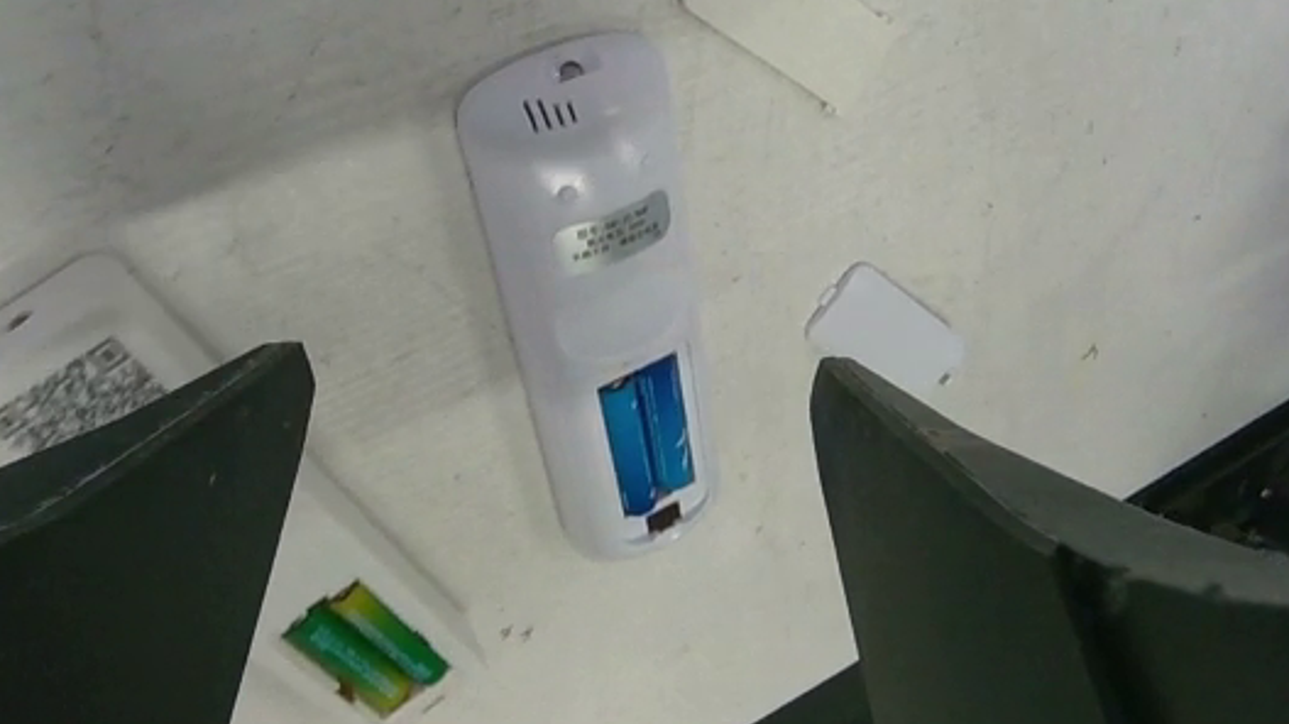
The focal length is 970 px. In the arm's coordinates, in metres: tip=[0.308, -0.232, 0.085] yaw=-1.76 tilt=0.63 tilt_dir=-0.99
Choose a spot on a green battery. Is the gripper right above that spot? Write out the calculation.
Green battery: at (353, 605)
Spot straight below the gripper: (422, 214)
Gap right in the image ~ -0.028 m
Gap up in the image ~ -0.085 m
Image right, in the arm's axes = (cos(yaw), sin(yaw)) = (cos(-1.76), sin(-1.76)) = (-0.188, -0.982)
Image up, in the arm's axes = (-sin(yaw), cos(yaw)) = (0.982, -0.188)
Move = gap right * image right + gap up * image up = -0.028 * (-0.188, -0.982) + (-0.085) * (0.982, -0.188) = (-0.078, 0.043) m
New position = tip + move = (0.308, -0.232) + (-0.078, 0.043) = (0.230, -0.189) m
Length of the move = sqrt((-0.078)**2 + 0.043**2) = 0.089 m
Lined up (within 0.02 m)? 0.089 >= 0.02, so no
